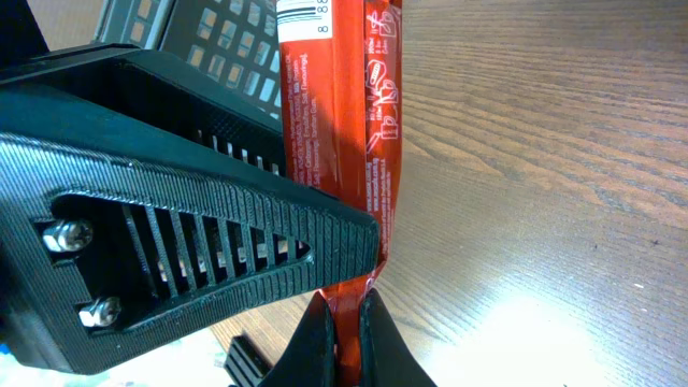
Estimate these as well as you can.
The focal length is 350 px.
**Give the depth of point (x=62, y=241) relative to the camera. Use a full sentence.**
Point (x=62, y=241) has a depth from the camera of 6.6cm.

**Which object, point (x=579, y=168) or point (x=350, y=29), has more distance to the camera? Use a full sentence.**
Of point (x=579, y=168) and point (x=350, y=29), the more remote from the camera is point (x=579, y=168).

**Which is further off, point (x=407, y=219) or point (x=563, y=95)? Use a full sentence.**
Checking point (x=407, y=219) against point (x=563, y=95), the farther from the camera turns out to be point (x=407, y=219).

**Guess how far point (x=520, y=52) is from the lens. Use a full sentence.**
Point (x=520, y=52) sits 36.1cm from the camera.

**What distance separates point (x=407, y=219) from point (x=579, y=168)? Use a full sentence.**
In the real scene, point (x=407, y=219) and point (x=579, y=168) are separated by 18.3cm, point to point.

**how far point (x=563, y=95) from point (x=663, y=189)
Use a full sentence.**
A straight line from point (x=563, y=95) to point (x=663, y=189) would be 11.4cm long.

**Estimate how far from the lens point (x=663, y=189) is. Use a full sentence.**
The distance from the camera to point (x=663, y=189) is 26.9cm.

